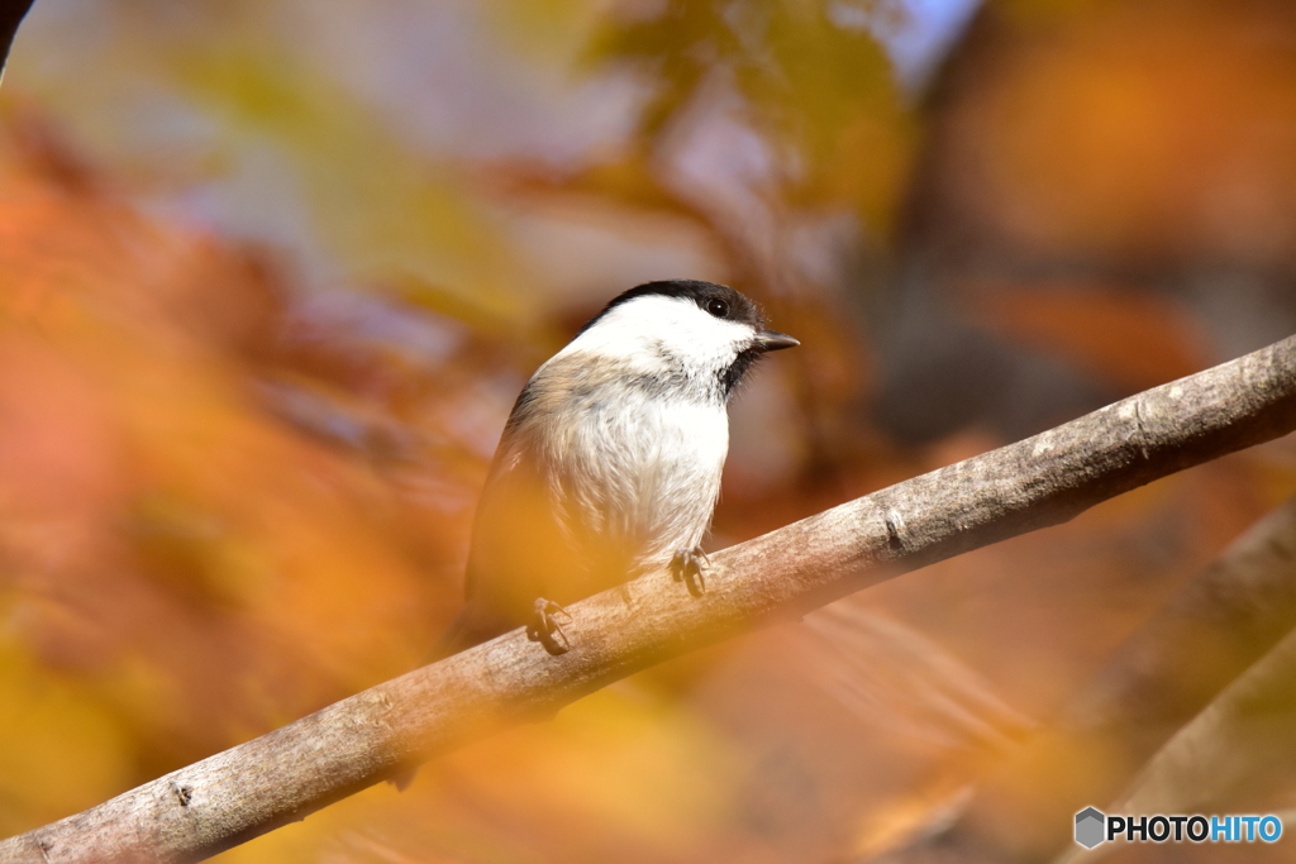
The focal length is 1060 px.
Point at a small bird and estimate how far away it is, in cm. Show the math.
Pixel: (610, 459)
Endpoints: (444, 655), (730, 287)
Size in pixels = √((730 - 444)² + (655 - 287)²) = 466 px
Physical size ≈ 8.2 cm
Distance from the camera = focal length · physical size / size in pixels = 1060 · 8.2 / 466 = 18.7 cm
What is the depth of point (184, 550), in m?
0.151
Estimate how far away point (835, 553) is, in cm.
13.0
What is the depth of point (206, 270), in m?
0.166
